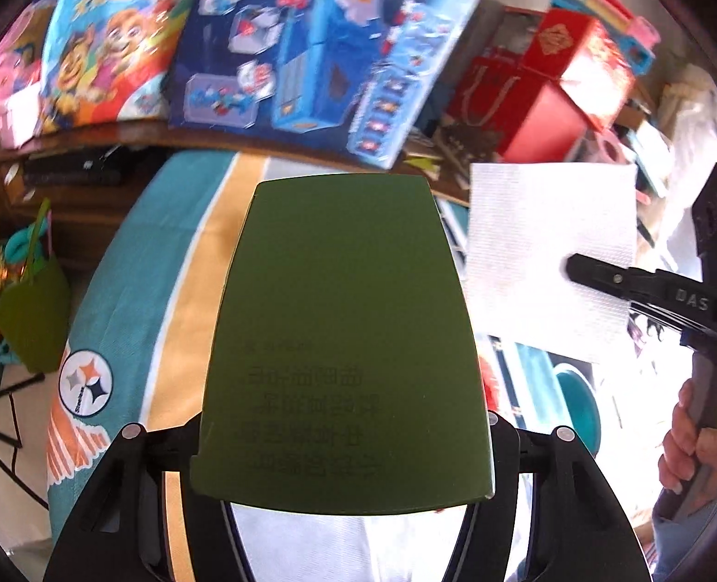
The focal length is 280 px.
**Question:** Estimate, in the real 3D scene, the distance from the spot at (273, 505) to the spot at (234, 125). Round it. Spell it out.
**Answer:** twenty inches

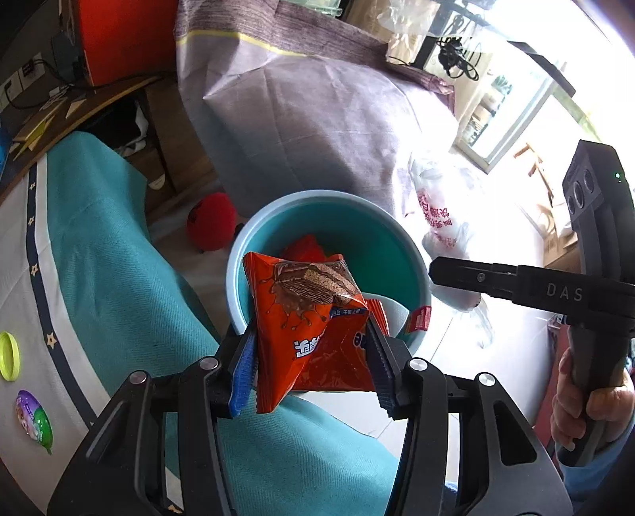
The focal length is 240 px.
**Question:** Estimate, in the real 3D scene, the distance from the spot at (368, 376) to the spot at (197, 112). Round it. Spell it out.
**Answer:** eighteen inches

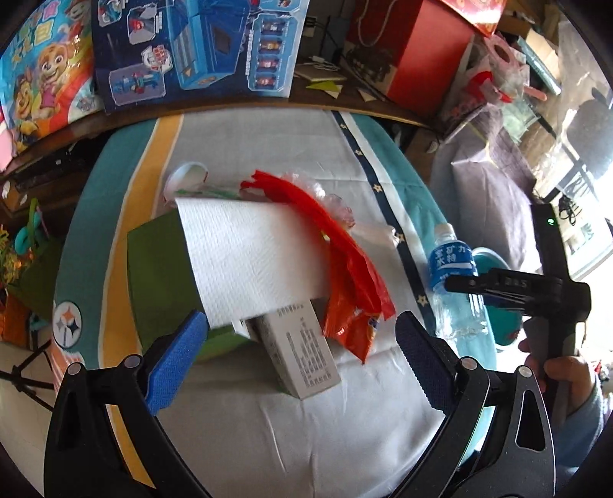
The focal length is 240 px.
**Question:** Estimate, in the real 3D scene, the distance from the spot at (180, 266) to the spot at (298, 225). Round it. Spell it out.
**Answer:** four inches

